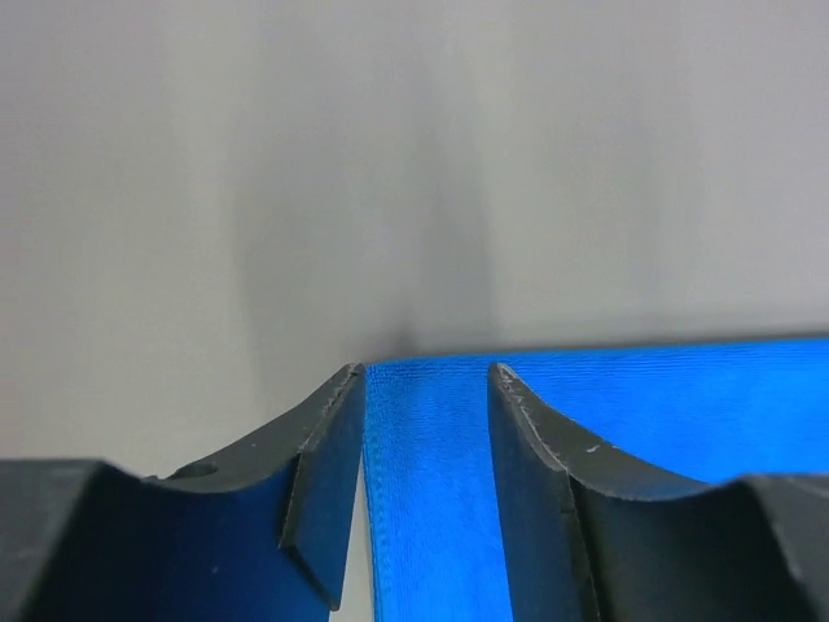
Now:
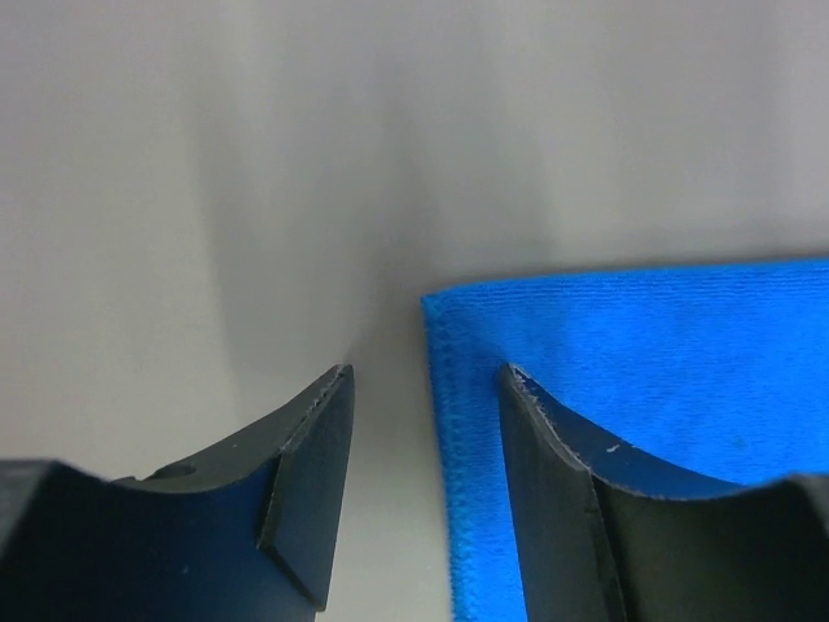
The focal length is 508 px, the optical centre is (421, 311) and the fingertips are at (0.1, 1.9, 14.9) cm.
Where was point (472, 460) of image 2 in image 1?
[392, 506]
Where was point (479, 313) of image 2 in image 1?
[398, 385]
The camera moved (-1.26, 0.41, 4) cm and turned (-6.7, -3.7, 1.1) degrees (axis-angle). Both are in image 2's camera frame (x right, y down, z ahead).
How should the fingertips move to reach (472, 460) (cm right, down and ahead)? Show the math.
In image 1: (392, 506)
Lens distortion: small
With the camera's turn undone = (392, 506) rotated by (6.7, 3.7, -1.1) degrees = (428, 440)
Shift in x = 428 − 472 = -44 px
Pixels from centre = 428 − 421 = 7 px
Depth = (focal length × move right − pixels from centre × move ahead) ÷ shift = (508 × (-1.26) − 7 × 4) ÷ (-44) = (-640.08 − 28) ÷ (-44) = -668.08 ÷ (-44) = 15.2 cm
Right of the camera = (x − centre x) × depth ÷ focal length = (472 − 421) × 15.2 ÷ 508 = 1.5 cm
Down from the camera = (y − centre y) × depth ÷ focal length = (460 − 311) × 15.2 ÷ 508 = 4.5 cm
Offset = (right, down, depth) − fingertips = (1.5, 4.5, 15.2) − (0.1, 1.9, 14.9) = (1.4, 2.6, 0.3) cm
Between the fingers? no
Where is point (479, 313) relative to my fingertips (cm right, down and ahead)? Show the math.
In image 1: (398, 385)
Lens distortion: small
With the camera's turn undone = (398, 385) rotated by (6.7, 3.7, -1.1) degrees = (432, 325)
Shift in x = 432 − 479 = -47 px
Pixels from centre = 432 − 421 = 11 px
Depth = (focal length × move right − pixels from centre × move ahead) ÷ shift = (508 × (-1.26) − 11 × 4) ÷ (-47) = (-640.08 − 44) ÷ (-47) = -684.08 ÷ (-47) = 14.6 cm
Right of the camera = (x − centre x) × depth ÷ focal length = (479 − 421) × 14.6 ÷ 508 = 1.7 cm
Down from the camera = (y − centre y) × depth ÷ focal length = (313 − 311) × 14.6 ÷ 508 = 0.1 cm
Offset = (right, down, depth) − fingertips = (1.7, 0.1, 14.6) − (0.1, 1.9, 14.9) = (1.6, -1.8, -0.3) cm
Between the fingers? maybe
